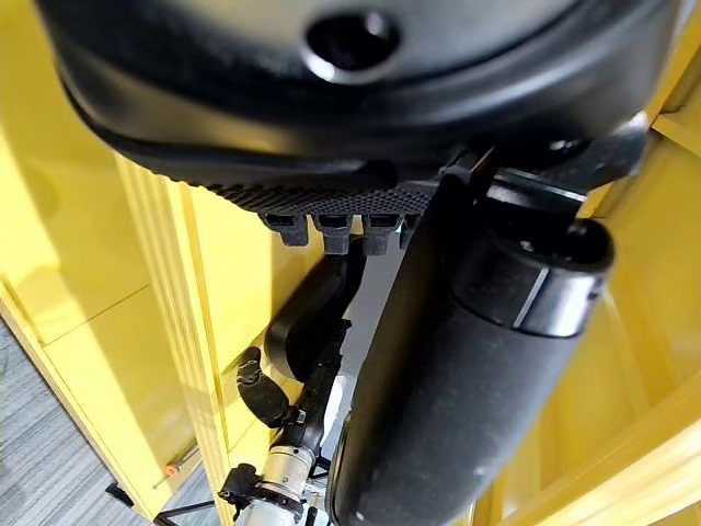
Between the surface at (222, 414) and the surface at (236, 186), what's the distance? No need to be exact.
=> 443 mm
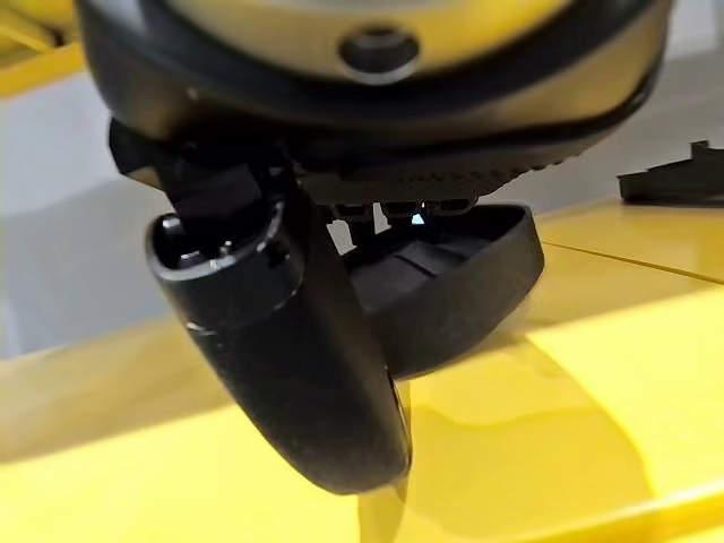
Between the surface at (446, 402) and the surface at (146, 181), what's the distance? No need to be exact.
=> 118 mm
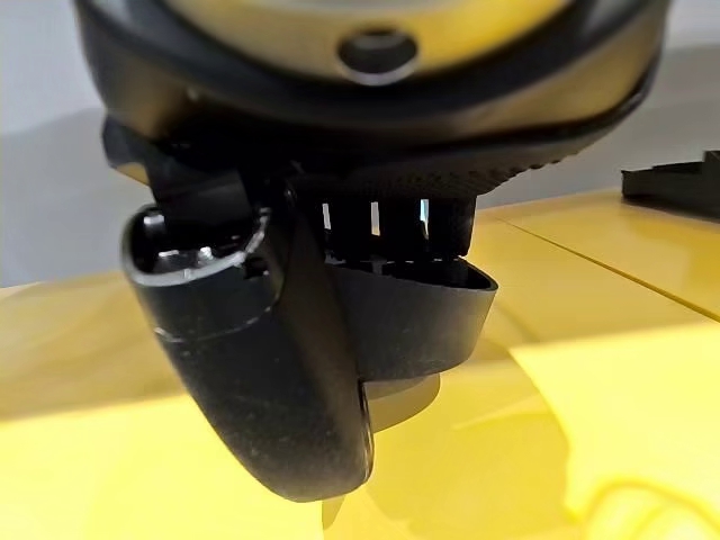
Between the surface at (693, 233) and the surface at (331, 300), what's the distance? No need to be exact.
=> 317 mm
